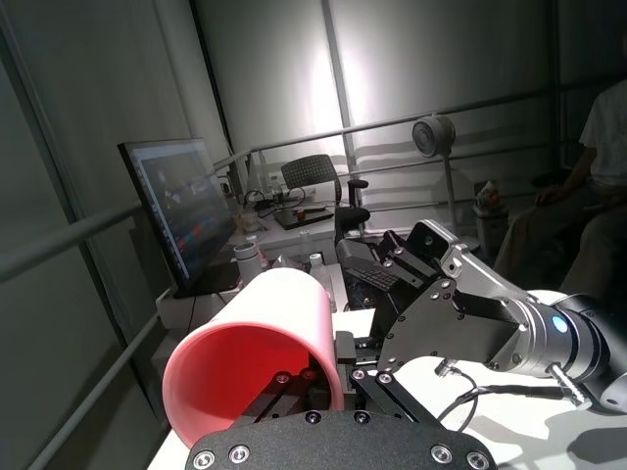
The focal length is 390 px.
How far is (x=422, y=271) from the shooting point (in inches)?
9.29

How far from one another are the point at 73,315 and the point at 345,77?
249.9 centimetres

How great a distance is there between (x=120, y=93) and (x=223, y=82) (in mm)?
1690

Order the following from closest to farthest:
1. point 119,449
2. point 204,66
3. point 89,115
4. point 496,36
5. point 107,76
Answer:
point 119,449 → point 89,115 → point 107,76 → point 496,36 → point 204,66

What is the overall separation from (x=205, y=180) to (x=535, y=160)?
250.5 cm

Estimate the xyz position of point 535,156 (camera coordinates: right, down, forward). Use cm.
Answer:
(163.5, -56.9, 276.7)

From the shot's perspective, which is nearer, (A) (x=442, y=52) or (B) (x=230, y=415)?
(B) (x=230, y=415)

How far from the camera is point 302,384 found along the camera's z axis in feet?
0.473

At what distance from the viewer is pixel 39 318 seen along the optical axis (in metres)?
0.952

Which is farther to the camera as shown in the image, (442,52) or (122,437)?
(442,52)

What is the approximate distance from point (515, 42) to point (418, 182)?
3.730 ft

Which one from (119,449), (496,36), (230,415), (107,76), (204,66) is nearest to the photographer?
(230,415)

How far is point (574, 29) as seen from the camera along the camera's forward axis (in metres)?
2.456

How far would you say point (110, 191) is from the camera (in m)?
1.386

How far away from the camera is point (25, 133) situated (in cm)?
103.7

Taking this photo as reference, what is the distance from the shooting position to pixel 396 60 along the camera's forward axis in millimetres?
2776

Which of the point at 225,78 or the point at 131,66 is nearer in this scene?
the point at 131,66

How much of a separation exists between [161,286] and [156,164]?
1.515ft

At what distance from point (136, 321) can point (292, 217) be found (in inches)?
29.73

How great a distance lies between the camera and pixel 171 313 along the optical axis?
3.777 ft

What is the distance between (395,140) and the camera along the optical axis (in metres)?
2.995

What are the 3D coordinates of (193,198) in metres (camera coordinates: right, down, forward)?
(-0.347, -0.108, 1.142)

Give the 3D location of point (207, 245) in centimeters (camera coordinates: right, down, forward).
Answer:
(-30.2, 3.2, 112.7)
